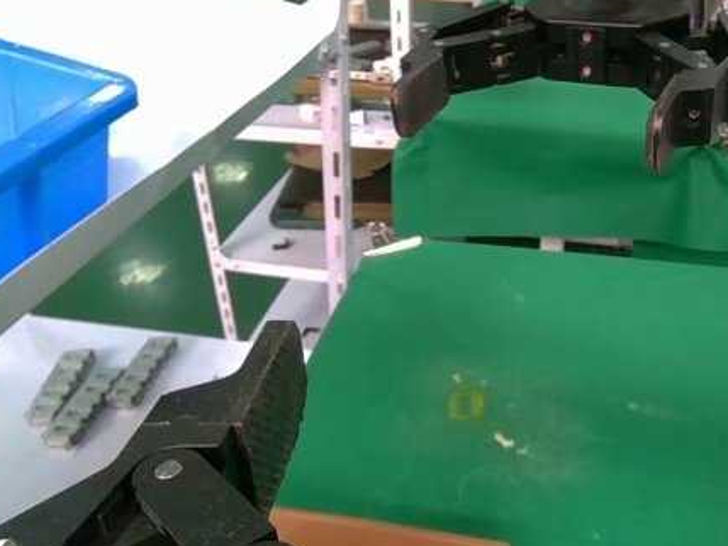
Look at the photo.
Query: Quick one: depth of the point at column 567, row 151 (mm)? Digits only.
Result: 1303
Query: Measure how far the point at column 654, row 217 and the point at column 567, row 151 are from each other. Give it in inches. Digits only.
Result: 8.3
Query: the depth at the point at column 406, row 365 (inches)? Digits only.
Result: 28.2
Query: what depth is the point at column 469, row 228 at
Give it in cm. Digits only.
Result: 142.0
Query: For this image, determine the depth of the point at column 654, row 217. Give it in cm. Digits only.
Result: 132.7
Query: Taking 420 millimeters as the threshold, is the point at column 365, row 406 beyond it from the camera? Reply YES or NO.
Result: YES
